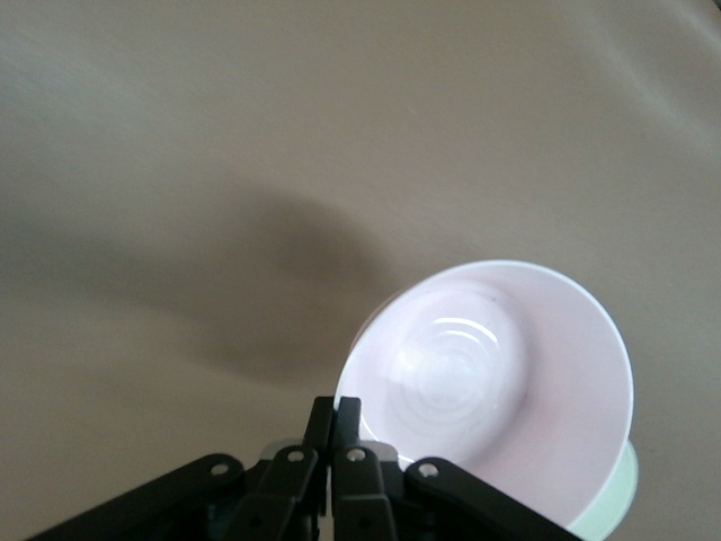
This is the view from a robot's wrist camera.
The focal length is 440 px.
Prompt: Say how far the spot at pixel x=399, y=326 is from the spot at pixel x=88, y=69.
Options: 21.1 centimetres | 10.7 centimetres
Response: 21.1 centimetres

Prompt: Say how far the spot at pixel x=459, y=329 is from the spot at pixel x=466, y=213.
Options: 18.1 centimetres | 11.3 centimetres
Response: 11.3 centimetres

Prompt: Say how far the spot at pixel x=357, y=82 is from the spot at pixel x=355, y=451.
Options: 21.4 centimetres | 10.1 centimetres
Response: 21.4 centimetres

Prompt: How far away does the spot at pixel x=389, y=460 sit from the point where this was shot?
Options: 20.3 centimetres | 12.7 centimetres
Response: 12.7 centimetres

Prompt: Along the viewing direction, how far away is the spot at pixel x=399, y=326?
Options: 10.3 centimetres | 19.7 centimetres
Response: 19.7 centimetres

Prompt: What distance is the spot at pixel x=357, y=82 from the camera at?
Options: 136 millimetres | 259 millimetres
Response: 259 millimetres

